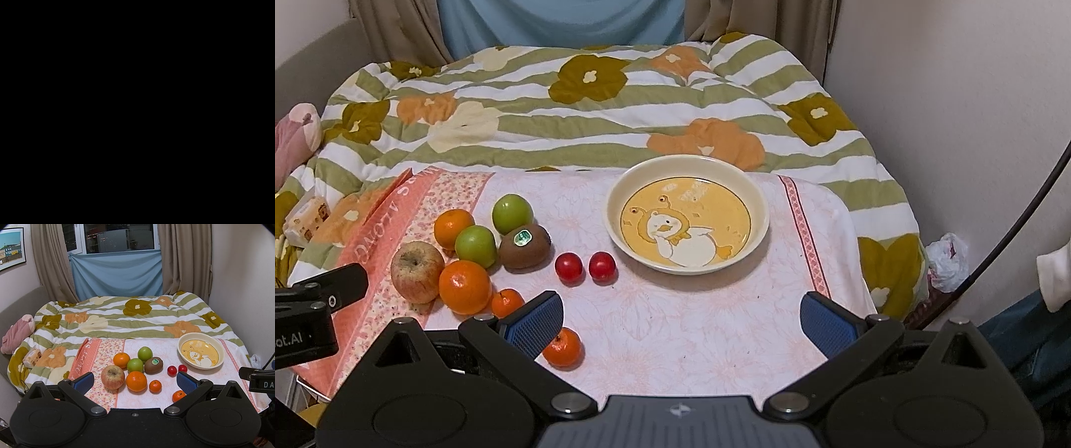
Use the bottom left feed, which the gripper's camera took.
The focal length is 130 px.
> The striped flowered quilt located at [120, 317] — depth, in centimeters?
Looks like 105.0 centimeters.
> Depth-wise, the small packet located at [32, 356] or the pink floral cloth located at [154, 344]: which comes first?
Closer: the pink floral cloth
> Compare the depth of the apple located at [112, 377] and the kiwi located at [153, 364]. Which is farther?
It would be the kiwi.
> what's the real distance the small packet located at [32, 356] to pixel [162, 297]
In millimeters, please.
About 1297 millimeters, straight-line.
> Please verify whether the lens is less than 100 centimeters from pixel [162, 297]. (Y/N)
N
